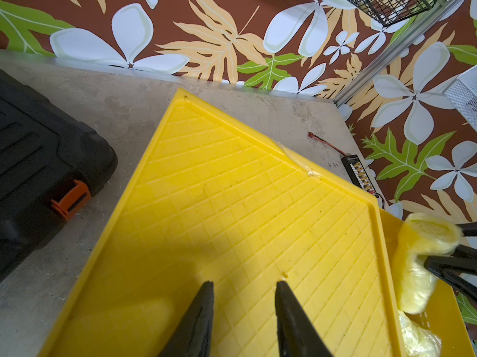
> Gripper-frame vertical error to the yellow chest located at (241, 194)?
0.9 inches up
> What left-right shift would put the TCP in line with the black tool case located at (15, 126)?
9.3 inches to the left
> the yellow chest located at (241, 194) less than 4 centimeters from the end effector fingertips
nope
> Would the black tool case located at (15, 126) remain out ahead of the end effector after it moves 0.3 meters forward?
nope
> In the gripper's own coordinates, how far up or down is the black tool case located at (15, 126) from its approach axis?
1.6 inches up
